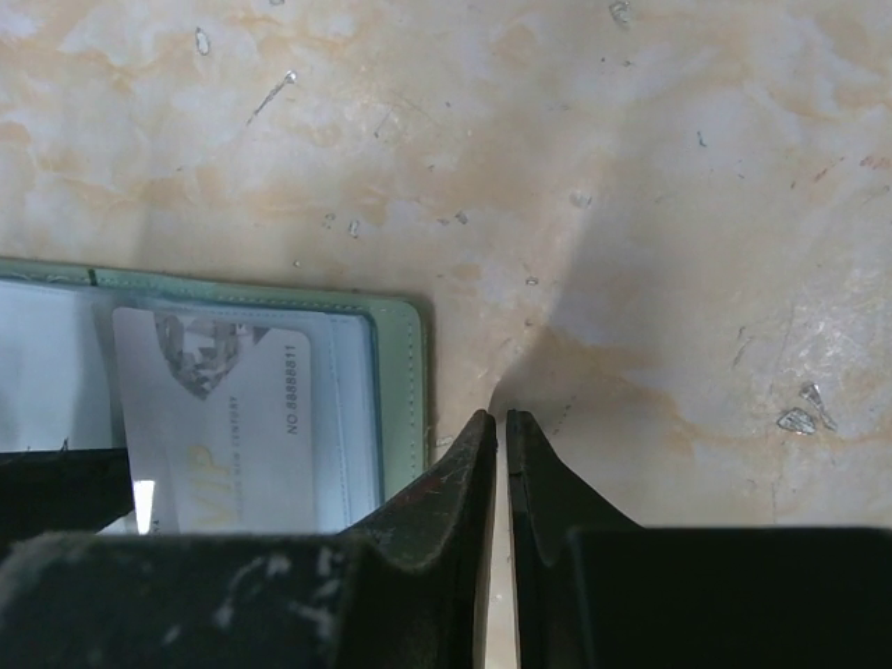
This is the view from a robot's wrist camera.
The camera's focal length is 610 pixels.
1. From the tips of the fingers, how far forward along the approach axis is the pale silvery credit card at (216, 375)?
1.3 centimetres
2. Teleop check — nudging the hand 2 centimetres forward, would it still be short of the sage-green card holder at (28, 307)?
a) Yes
b) No
a)
3. Which direction and how far sideways to align the fingertips with the sage-green card holder at (28, 307)?
a) right by 13.5 centimetres
b) left by 13.5 centimetres
b)
4. Does the pale silvery credit card at (216, 375) lie left or right of the jaws?
a) right
b) left
b)
